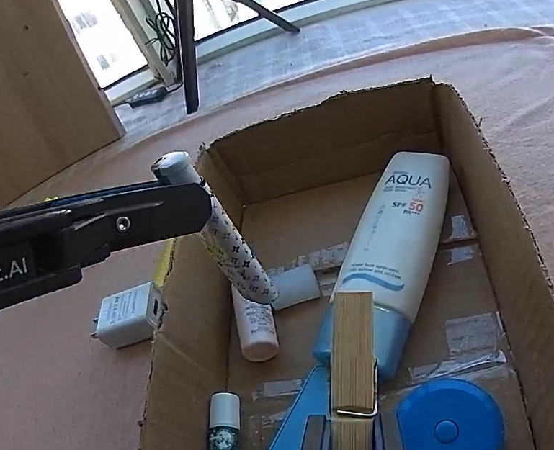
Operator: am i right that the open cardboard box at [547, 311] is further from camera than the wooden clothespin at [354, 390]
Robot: Yes.
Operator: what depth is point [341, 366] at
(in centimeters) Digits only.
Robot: 11.5
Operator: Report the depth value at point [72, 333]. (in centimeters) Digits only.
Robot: 34.0
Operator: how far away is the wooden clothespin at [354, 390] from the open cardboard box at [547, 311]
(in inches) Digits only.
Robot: 3.5
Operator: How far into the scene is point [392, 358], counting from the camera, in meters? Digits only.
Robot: 0.191
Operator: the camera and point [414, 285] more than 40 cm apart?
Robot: No.
